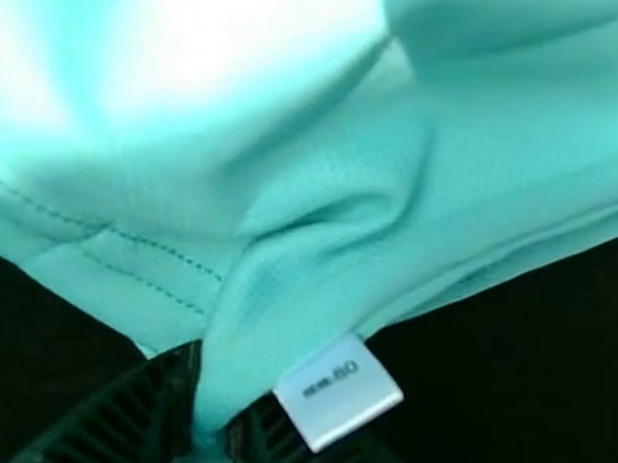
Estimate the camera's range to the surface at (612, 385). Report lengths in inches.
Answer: approx. 6.9 in
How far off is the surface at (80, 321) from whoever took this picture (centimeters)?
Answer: approx. 14.3 cm
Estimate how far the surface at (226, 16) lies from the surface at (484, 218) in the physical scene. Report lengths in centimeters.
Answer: approx. 5.5 cm
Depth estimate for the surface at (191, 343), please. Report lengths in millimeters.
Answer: approx. 122 mm
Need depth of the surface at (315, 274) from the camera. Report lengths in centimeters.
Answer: approx. 12.0 cm
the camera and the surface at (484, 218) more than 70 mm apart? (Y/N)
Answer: Y
